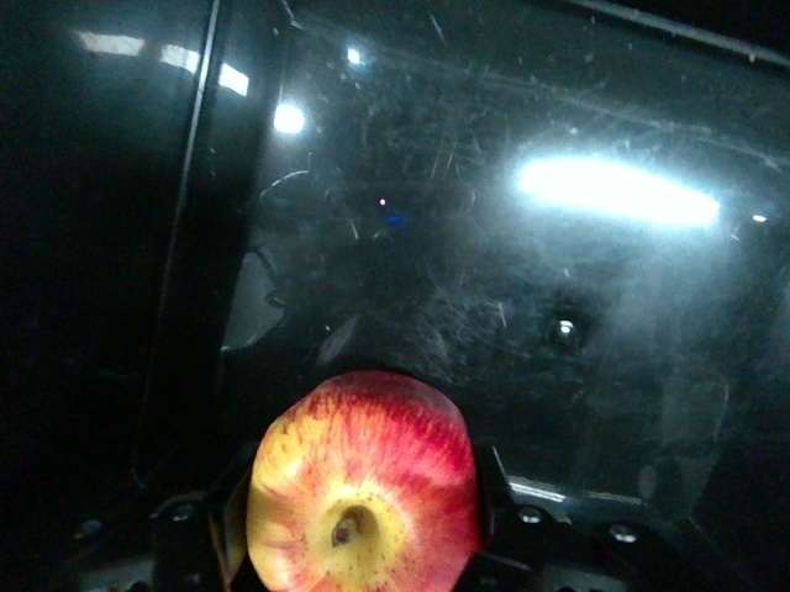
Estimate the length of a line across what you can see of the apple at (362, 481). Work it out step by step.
Physical span ~ 6.3 cm
Opposite edges: (249, 481), (477, 481)
Span in the image = 477 - 249 = 228 px
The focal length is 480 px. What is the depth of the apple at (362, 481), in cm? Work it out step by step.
Depth = focal length * physical span / span in the image = 480 * 6.3 / 228 = 13.3 cm
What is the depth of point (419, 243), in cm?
17.2
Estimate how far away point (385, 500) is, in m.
0.125
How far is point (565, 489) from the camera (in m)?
0.191
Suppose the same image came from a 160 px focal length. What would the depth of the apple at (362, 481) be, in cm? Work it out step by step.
Depth = focal length * physical span / span in the image = 160 * 6.3 / 228 = 4.4 cm
